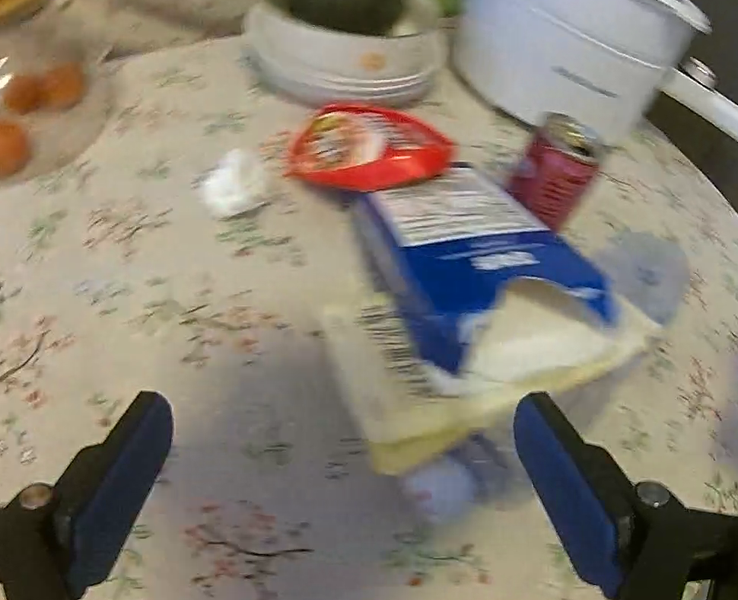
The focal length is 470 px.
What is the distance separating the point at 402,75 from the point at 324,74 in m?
0.060

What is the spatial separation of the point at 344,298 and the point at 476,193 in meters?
0.099

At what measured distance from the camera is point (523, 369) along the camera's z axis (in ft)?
0.587

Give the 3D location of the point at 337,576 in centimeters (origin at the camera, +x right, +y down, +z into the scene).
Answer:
(-1.2, 12.3, 18.1)

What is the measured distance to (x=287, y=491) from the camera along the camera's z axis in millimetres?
198

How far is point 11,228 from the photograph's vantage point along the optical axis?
23.3 cm

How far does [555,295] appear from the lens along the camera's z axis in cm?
19.2

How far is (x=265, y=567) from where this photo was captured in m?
0.177

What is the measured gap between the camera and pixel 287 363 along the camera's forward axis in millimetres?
233

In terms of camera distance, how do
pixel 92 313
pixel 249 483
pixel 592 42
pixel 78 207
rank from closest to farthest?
1. pixel 249 483
2. pixel 92 313
3. pixel 78 207
4. pixel 592 42

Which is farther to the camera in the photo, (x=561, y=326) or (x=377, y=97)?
(x=377, y=97)

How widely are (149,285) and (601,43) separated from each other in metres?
0.367

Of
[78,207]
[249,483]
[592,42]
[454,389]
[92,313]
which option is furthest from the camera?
[592,42]

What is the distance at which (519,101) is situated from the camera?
1.217ft

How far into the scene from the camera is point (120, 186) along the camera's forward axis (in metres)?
0.270

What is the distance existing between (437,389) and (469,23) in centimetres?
34.8

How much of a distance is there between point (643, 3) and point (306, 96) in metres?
0.279

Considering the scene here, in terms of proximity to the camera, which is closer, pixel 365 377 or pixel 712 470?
pixel 365 377

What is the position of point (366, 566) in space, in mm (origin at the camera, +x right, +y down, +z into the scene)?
(0, 120, 186)

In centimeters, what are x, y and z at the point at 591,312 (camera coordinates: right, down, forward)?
(9.7, 0.6, 18.8)

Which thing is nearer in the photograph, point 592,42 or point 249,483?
point 249,483

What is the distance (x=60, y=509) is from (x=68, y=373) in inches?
6.63

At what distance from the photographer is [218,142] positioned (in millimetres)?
308
